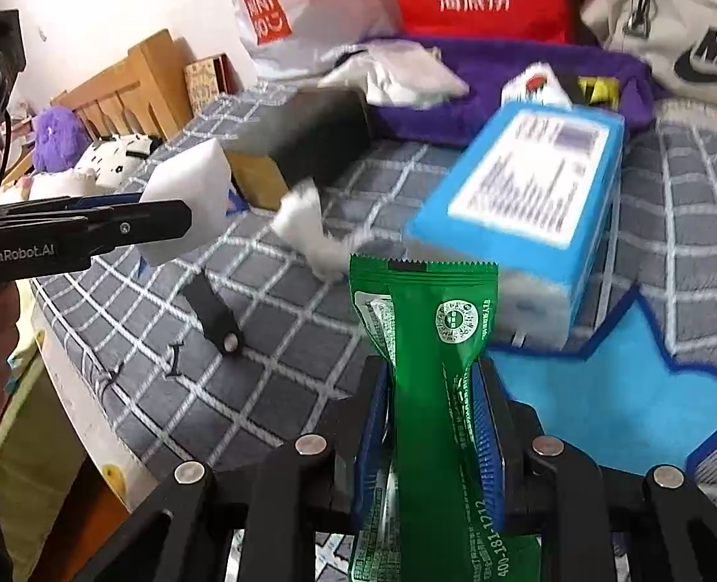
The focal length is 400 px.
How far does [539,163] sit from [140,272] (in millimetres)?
346

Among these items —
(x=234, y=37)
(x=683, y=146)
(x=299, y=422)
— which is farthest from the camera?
(x=234, y=37)

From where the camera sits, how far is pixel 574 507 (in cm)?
5.6

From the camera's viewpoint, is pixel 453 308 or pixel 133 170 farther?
pixel 133 170

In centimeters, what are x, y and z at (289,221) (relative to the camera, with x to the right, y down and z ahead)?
(-5.1, -5.0, 29.0)

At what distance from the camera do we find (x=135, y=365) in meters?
0.270

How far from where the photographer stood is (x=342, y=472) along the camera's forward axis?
76 mm

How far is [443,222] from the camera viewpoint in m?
0.192

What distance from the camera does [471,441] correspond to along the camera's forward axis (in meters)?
0.105

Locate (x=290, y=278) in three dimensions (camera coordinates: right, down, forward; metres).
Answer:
(-0.048, -0.009, 0.280)

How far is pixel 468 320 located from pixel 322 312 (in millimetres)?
138

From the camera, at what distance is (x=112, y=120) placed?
1242 millimetres

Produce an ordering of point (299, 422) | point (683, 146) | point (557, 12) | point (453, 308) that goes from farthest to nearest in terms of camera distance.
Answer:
point (557, 12), point (683, 146), point (299, 422), point (453, 308)

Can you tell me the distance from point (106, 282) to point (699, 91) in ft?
2.173

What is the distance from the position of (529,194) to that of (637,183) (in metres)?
0.137

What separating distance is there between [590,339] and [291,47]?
52.9 cm

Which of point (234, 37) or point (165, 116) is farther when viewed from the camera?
point (165, 116)

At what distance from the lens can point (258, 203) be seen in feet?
1.142

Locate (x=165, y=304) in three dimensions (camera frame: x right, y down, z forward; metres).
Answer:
(-0.160, 0.013, 0.302)

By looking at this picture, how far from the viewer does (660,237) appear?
207mm

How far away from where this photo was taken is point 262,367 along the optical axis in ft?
0.786

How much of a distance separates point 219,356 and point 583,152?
260 mm

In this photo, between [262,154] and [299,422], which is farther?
[262,154]
